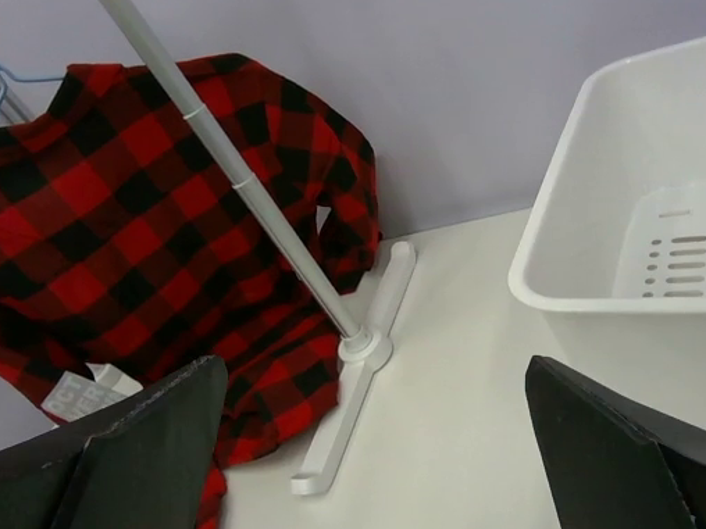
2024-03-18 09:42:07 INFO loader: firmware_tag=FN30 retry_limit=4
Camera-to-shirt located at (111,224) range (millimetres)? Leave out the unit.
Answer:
570
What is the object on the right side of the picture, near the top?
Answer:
It is a white plastic basket with openings in its bottom.
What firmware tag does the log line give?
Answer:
The firmware tag is FN30.
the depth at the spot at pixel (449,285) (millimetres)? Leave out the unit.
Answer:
669
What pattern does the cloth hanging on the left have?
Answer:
It has a red and black checked pattern.
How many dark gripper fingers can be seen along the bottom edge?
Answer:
Two fingers.
